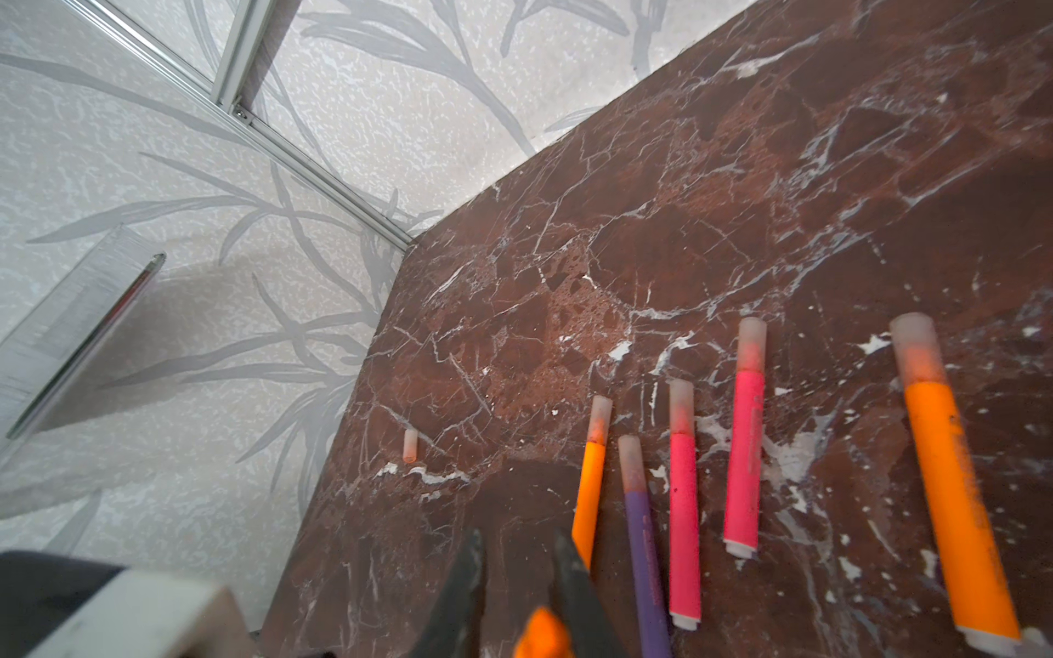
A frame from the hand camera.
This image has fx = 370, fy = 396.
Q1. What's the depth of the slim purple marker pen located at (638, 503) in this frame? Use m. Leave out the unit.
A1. 0.241

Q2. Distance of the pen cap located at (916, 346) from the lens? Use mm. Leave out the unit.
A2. 183

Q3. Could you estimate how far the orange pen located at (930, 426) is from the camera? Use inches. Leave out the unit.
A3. 6.6

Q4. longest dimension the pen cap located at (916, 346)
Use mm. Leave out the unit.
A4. 34

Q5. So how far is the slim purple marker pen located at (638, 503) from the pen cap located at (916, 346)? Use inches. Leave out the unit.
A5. 6.5

